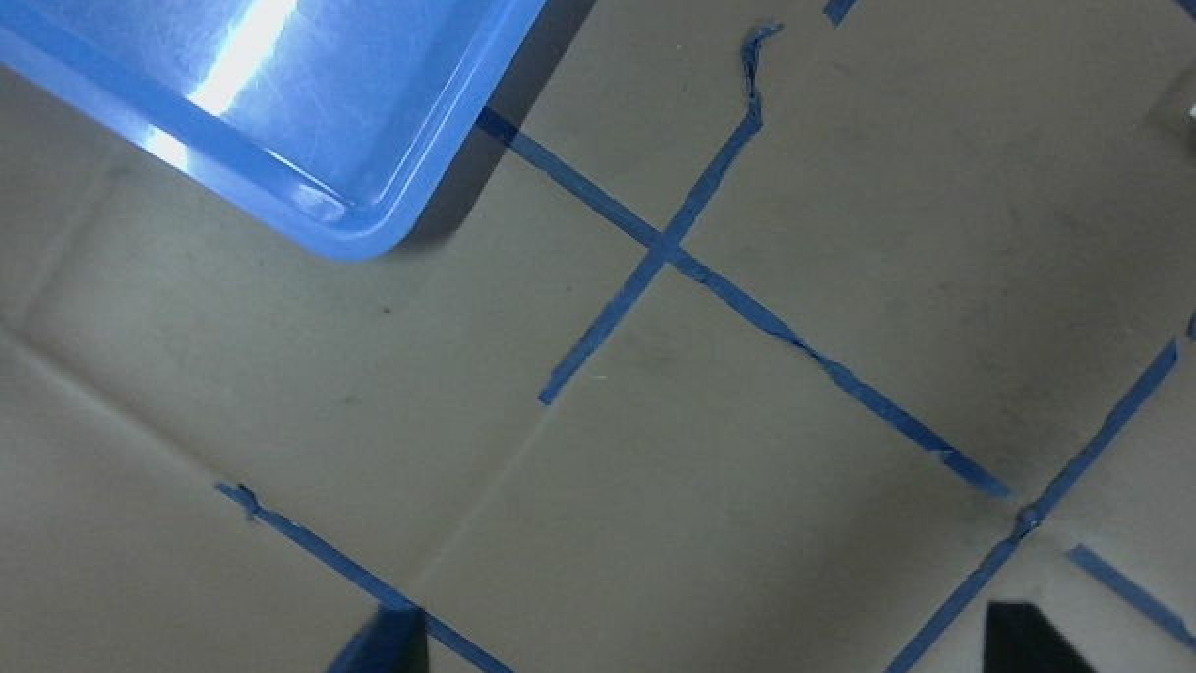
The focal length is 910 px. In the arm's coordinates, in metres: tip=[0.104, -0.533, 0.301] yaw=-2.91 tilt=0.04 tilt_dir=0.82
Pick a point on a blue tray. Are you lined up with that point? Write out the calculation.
Blue tray: pixel (290, 6)
Going straight down, the gripper lands at: (677, 344)
Error right in the picture ≈ -0.186 m
Error up in the picture ≈ 0.169 m
Picture right, in the arm's axes = (cos(yaw), sin(yaw)) = (cos(-2.91), sin(-2.91)) = (-0.973, -0.230)
Picture up, in the arm's axes = (-sin(yaw), cos(yaw)) = (0.230, -0.973)
Move = error right × picture right + error up × picture up = -0.186 × (-0.973, -0.230) + 0.169 × (0.230, -0.973) = (0.220, -0.122) m
New position = tip + move = (0.104, -0.533) + (0.220, -0.122) = (0.324, -0.655) m
Distance to move = √(0.220² + (-0.122)²) = 0.252 m
Lined up (within 0.02 m)? 0.252 ≥ 0.02, so no
